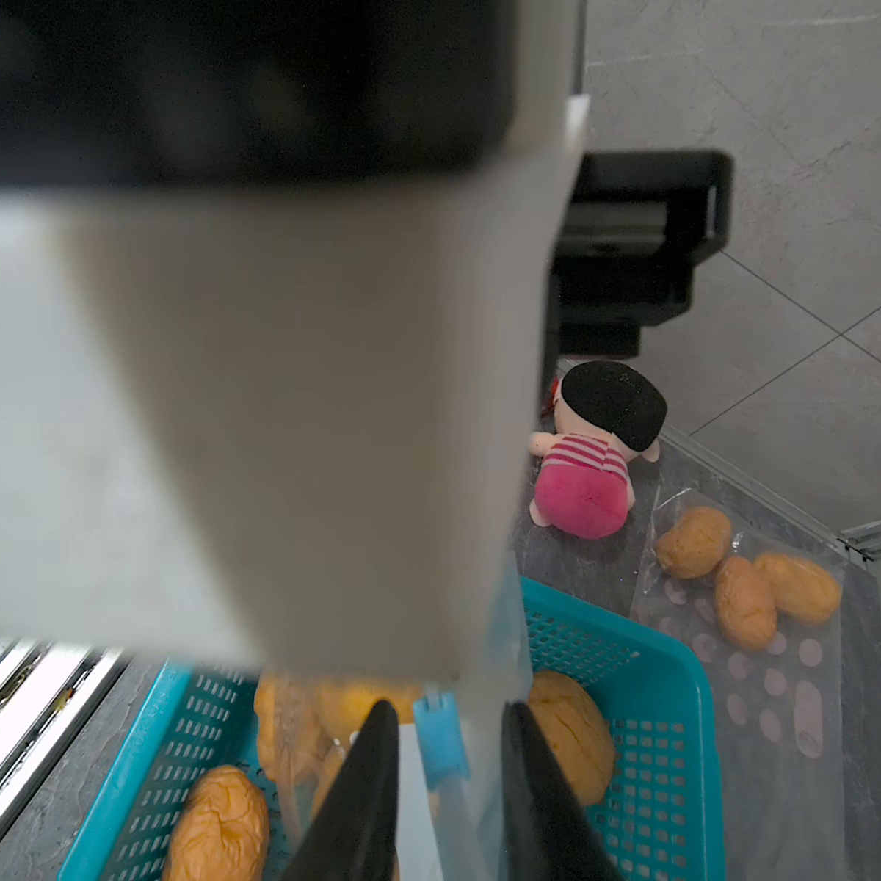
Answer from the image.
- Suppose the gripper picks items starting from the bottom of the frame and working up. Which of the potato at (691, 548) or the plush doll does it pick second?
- The plush doll
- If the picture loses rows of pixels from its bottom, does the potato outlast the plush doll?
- No
